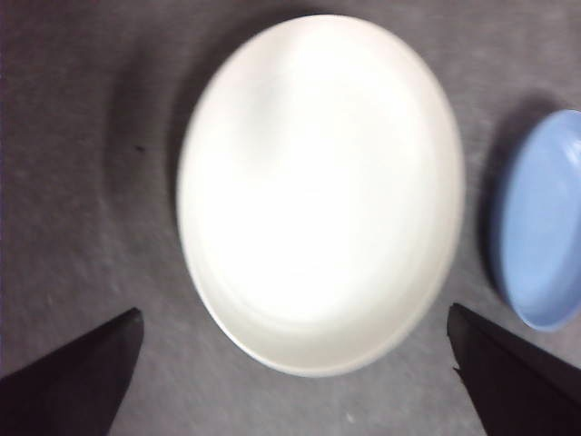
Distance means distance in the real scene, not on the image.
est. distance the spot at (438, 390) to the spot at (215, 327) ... 0.218 m
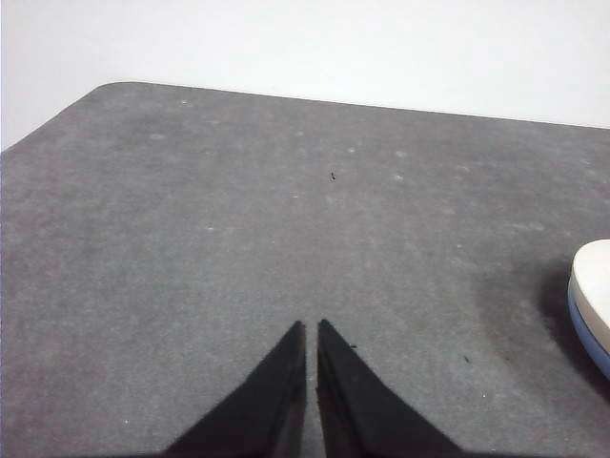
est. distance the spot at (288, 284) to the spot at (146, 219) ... 0.145 m
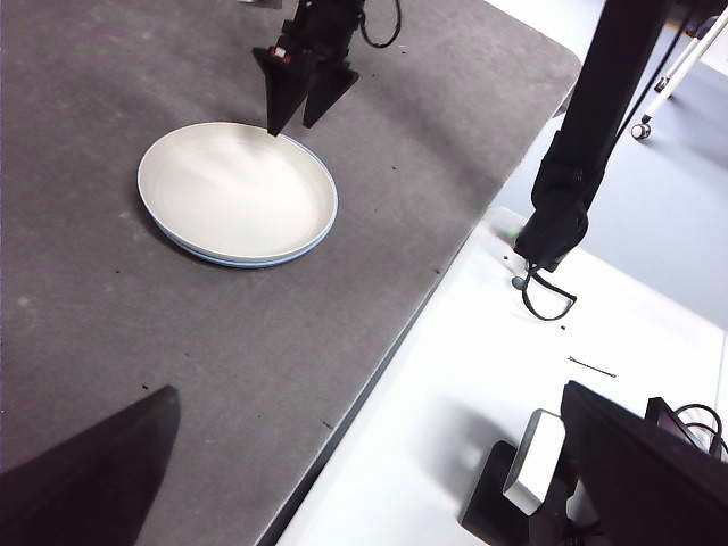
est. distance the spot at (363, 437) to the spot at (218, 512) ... 0.131 m
